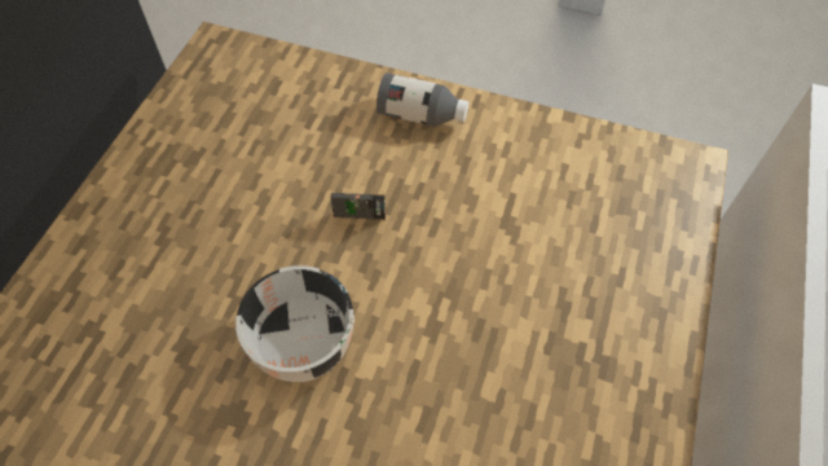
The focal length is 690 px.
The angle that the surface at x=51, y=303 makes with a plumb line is 90°.
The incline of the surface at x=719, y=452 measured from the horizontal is 90°.
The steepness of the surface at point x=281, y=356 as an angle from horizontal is 0°.
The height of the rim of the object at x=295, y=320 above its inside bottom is 56 millimeters.
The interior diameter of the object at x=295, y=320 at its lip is 123 millimeters.
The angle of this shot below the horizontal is 57°.
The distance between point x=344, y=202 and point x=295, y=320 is 164 millimeters.
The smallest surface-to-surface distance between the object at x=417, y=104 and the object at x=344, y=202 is 154 millimeters.
